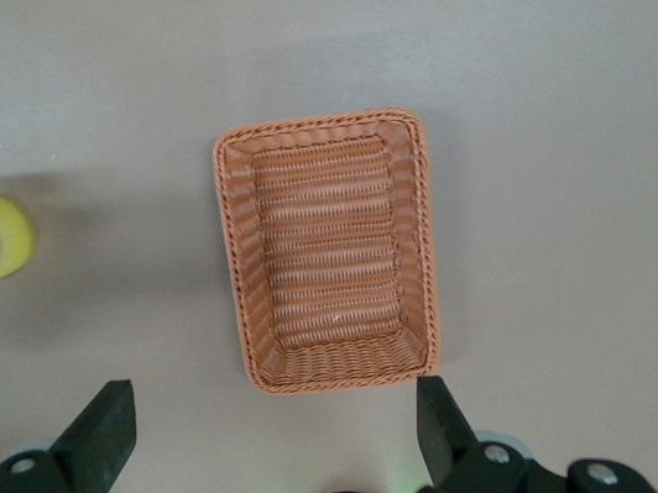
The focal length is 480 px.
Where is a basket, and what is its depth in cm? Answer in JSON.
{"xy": [323, 197], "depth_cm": 61.0}
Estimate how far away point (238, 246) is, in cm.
58.1
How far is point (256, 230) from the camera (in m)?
0.615
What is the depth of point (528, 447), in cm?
67.1
